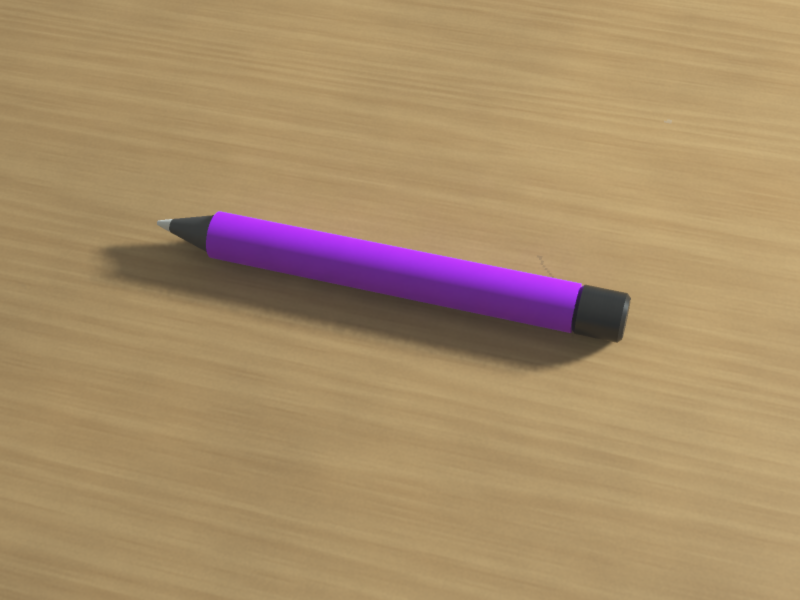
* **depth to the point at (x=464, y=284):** 31 cm.
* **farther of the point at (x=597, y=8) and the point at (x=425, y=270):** The point at (x=597, y=8).
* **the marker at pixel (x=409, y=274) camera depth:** 31 cm.
